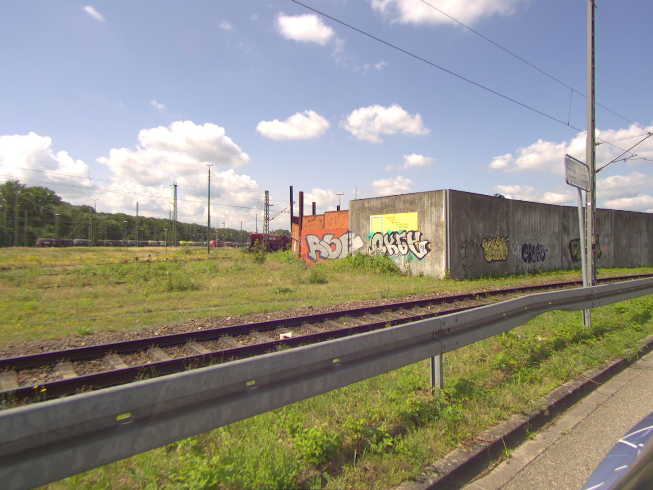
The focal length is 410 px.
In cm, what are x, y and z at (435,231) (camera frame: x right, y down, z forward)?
(503, -59, 1901)

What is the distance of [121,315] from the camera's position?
8.88 meters

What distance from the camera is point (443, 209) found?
61.4ft

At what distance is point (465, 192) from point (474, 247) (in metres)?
2.61

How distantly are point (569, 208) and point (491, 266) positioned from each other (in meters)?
9.74

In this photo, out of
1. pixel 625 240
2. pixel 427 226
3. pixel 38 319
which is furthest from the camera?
pixel 625 240

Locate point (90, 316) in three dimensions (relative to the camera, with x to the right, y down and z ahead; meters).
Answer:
(-5.42, 1.58, 9.09)

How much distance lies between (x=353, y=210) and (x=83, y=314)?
51.6 feet

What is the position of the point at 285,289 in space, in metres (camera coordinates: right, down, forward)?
(-1.32, 1.36, 12.96)

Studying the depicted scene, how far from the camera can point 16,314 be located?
8.66 metres

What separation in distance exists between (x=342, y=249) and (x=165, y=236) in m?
45.9

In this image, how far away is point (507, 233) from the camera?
2207 centimetres

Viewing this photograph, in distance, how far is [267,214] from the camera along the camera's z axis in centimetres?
5685

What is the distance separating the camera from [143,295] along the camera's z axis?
11.7 metres

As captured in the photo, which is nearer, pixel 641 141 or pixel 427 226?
pixel 427 226

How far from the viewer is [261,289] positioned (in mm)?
13007

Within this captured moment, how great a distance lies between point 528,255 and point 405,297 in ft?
46.5

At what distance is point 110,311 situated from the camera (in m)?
9.68

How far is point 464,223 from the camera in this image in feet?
63.0

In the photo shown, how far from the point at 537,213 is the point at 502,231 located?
3956 mm

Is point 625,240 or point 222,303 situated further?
point 625,240

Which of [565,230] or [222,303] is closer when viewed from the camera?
[222,303]

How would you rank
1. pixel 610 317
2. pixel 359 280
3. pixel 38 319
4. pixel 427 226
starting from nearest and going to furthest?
pixel 610 317 → pixel 38 319 → pixel 359 280 → pixel 427 226
